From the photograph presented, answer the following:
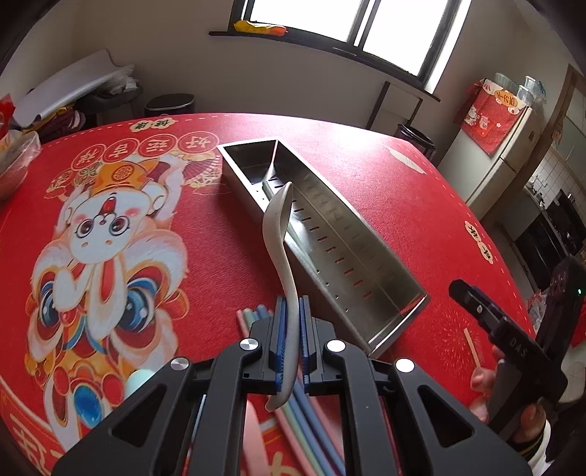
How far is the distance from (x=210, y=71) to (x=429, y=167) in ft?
3.426

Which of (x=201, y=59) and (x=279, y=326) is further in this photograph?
(x=201, y=59)

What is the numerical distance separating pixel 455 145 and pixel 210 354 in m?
2.037

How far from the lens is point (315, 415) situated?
0.449ft

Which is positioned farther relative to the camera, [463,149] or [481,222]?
[481,222]

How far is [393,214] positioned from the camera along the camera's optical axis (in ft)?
1.055

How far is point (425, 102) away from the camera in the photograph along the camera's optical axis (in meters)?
1.188

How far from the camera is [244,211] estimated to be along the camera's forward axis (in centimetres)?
25.4

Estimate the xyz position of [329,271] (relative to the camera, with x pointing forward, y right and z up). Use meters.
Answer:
(0.228, 0.039, -0.028)

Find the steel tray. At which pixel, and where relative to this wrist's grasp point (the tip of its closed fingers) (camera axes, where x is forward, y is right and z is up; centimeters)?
(399, 273), offset (7.5, 10.7, 0.5)

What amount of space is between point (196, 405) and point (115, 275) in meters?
0.174

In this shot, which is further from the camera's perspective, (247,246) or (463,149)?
(463,149)

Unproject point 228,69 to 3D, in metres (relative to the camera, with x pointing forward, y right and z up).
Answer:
(0.834, -0.307, 0.855)

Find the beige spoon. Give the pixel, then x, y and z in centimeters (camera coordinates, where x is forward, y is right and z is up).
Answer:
(279, 234), at (13.3, -0.7, 0.6)

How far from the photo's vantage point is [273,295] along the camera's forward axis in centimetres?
20.0

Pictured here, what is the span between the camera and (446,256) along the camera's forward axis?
0.295m

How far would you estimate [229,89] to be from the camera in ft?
3.021

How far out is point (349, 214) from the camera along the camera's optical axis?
238 millimetres

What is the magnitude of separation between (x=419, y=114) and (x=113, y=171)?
179.6cm
